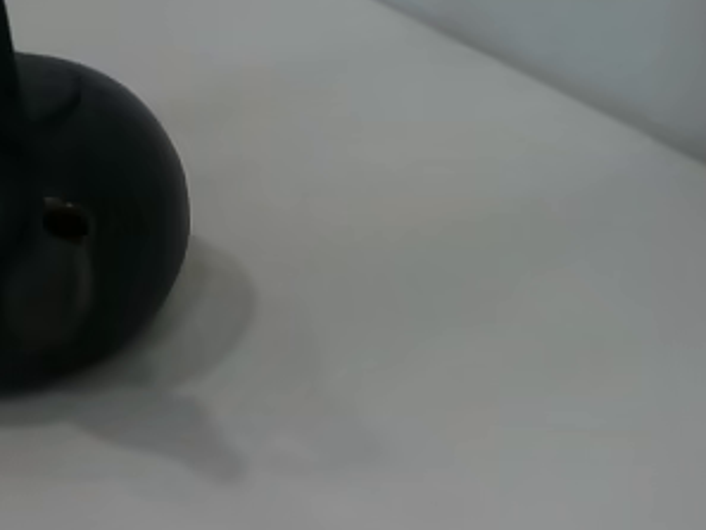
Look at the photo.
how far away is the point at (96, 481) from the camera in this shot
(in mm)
around 409 mm
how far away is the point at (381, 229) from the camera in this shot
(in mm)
around 527 mm
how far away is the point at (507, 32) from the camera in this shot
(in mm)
around 646 mm
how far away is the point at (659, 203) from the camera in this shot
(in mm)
around 533 mm
